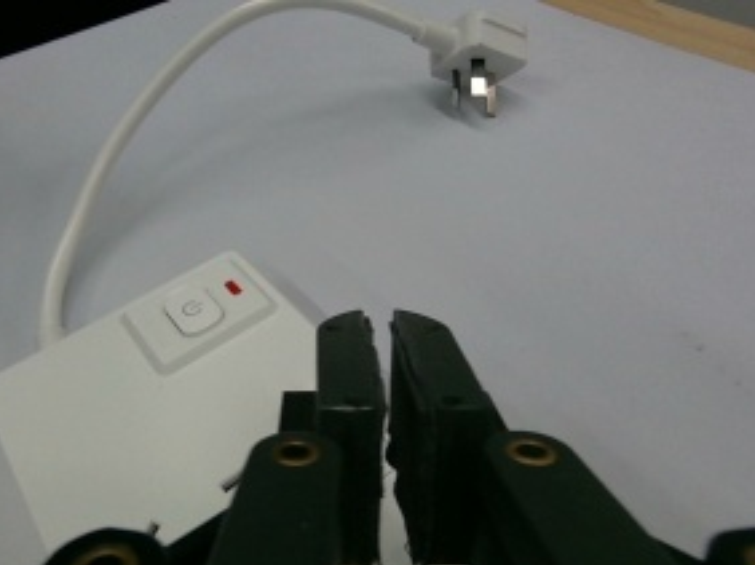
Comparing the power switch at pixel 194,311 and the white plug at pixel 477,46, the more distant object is the white plug.
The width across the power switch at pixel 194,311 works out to 0.5 inches.
